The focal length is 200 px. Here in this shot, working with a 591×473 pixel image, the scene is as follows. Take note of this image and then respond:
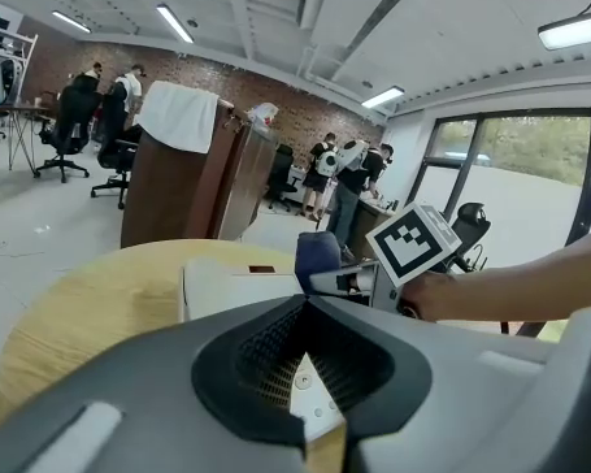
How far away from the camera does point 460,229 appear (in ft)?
4.022

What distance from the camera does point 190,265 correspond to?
0.693 ft

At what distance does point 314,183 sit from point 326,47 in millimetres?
2183

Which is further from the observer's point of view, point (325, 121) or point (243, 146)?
point (325, 121)

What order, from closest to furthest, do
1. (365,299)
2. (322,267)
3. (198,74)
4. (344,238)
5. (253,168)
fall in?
(365,299) < (322,267) < (253,168) < (344,238) < (198,74)

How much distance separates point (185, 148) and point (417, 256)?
770 mm

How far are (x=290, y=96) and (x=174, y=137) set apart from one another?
379.2 cm

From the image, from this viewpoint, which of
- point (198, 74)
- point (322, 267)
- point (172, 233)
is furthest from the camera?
point (198, 74)

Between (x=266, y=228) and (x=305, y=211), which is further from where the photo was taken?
(x=305, y=211)

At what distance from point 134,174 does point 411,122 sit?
4.155 metres

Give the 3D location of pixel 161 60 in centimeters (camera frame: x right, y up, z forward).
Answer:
(-300.6, 367.1, 272.8)

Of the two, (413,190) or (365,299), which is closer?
(365,299)

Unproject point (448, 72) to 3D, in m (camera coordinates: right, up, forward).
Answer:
(2.107, 2.149, 1.639)

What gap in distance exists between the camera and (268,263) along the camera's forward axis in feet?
1.427

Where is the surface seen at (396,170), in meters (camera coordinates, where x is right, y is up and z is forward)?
(1.920, 1.196, 3.284)

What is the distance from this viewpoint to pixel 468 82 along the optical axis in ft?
5.277

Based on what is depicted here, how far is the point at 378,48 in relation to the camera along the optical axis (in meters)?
1.818

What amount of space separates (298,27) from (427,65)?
6.499 feet

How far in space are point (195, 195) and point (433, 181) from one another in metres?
3.391

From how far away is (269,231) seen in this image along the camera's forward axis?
240.9 centimetres

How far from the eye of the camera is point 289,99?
3439mm

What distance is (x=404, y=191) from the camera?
3.115 meters

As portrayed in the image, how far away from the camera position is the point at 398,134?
10.968 feet
